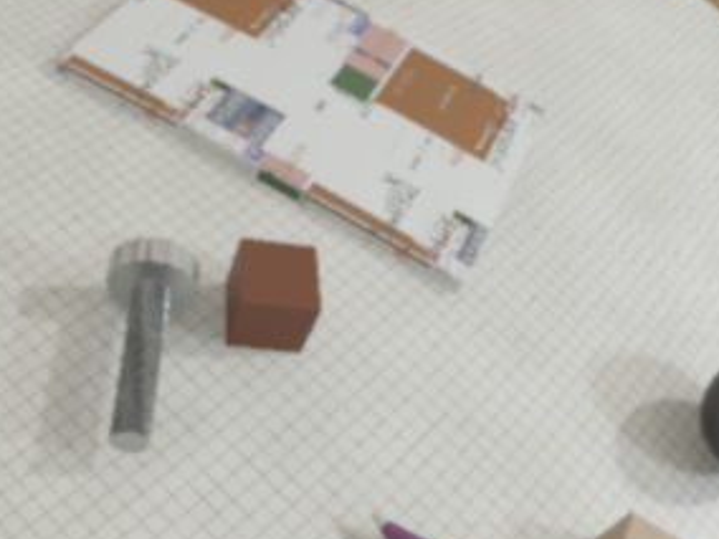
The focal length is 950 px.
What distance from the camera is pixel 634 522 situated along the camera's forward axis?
1.212 feet

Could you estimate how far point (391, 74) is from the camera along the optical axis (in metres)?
0.526

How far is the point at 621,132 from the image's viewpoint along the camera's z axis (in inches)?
22.92

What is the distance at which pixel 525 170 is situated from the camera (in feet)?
1.729

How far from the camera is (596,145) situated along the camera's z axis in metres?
0.565

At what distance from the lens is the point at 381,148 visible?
0.485 metres

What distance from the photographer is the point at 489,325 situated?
0.449m

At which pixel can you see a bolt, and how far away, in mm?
(150, 289), 368 mm

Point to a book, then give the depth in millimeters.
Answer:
(315, 105), 490 millimeters

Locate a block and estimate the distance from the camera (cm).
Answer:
[272, 294], 37.6 cm

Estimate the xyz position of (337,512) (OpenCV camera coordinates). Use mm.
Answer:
(-7, 95, 364)

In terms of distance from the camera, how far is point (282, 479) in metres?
0.365
